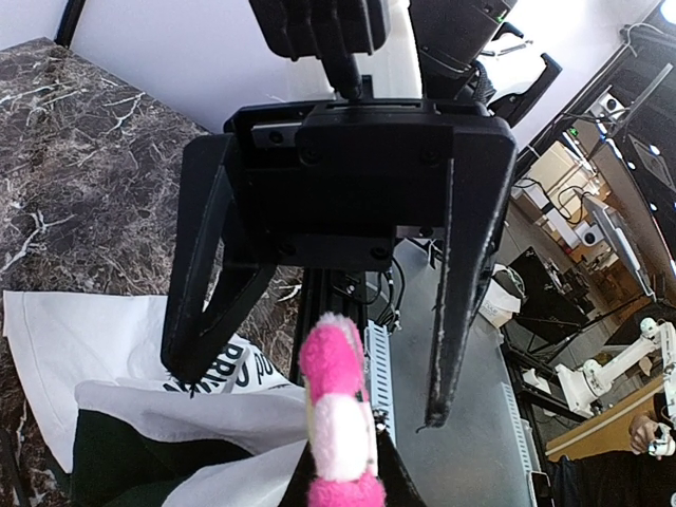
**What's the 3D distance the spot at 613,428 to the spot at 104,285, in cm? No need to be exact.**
283

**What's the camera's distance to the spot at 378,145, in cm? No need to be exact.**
11

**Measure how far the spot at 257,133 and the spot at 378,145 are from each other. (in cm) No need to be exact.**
5

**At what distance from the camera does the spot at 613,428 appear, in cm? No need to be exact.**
175

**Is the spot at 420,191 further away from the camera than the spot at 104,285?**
nope

